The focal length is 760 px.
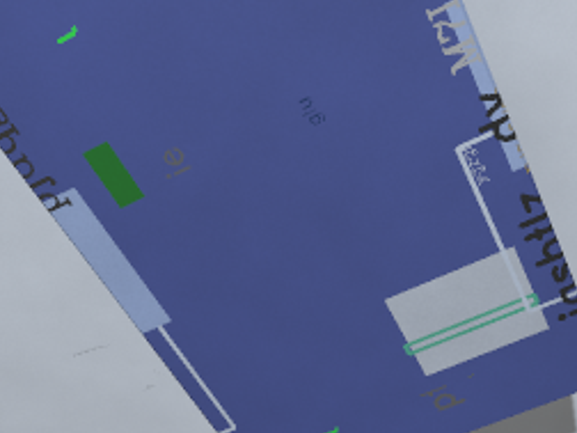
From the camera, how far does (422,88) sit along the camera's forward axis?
0.165m

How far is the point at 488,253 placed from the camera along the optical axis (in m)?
0.183

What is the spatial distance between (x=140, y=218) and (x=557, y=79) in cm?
12.7

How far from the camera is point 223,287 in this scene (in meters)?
0.190

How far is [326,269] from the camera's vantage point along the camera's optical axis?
0.186 metres

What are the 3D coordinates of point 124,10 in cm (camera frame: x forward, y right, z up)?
(16.0, -3.3, 4.2)

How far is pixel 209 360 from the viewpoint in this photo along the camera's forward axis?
200mm

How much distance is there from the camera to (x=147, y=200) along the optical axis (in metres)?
0.180

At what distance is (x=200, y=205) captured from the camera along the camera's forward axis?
18.0 centimetres

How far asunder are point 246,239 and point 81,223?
39mm

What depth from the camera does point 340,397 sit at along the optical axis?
8.06 inches

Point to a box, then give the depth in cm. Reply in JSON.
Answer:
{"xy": [227, 101], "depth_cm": 16.8}

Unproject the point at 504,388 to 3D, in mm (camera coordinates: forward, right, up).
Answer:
(202, 59, -47)
